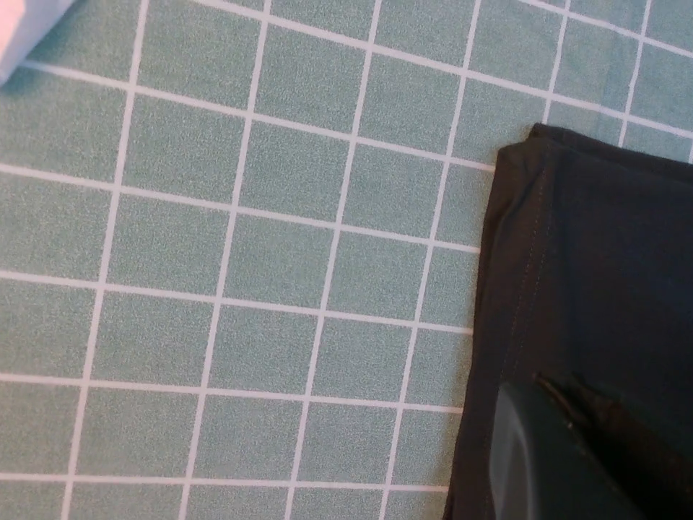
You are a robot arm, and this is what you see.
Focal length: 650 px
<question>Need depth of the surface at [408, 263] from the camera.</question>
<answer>Around 0.317 meters.</answer>
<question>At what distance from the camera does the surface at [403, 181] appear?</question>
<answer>Around 0.314 meters.</answer>
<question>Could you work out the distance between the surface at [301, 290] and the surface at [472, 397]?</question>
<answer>Around 0.106 meters.</answer>
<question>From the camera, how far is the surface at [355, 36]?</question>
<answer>Around 0.301 meters.</answer>
